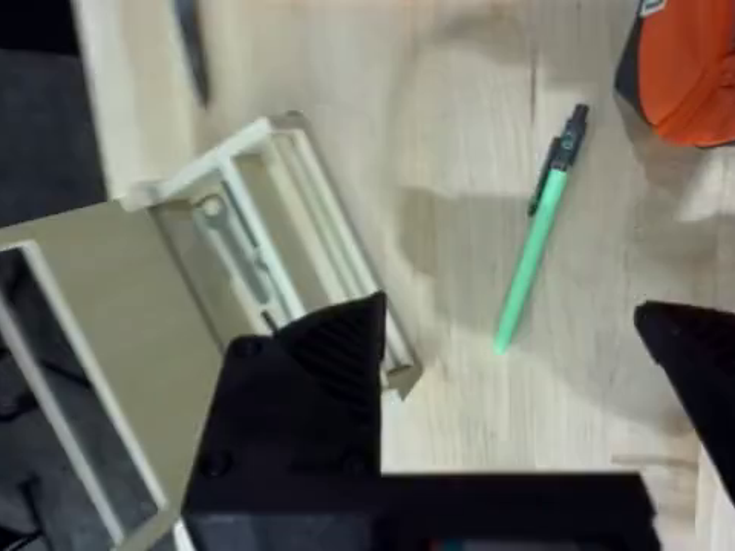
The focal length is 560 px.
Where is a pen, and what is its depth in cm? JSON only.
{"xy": [539, 230], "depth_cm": 30.9}
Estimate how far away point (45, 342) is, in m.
1.920
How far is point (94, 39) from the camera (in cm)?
40.4
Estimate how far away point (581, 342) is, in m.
0.322
